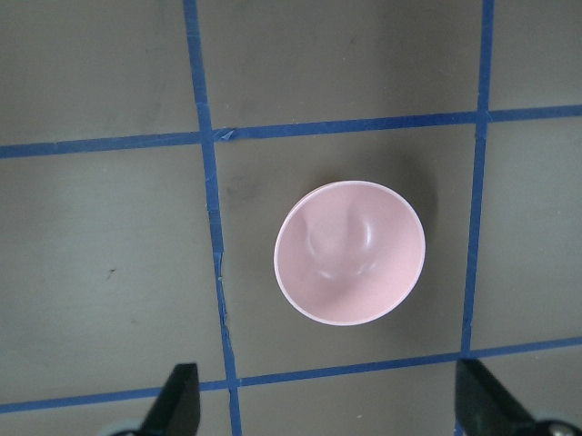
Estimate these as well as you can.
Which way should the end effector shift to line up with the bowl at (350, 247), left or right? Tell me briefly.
Easy: right.
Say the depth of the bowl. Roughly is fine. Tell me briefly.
Around 0.38m.
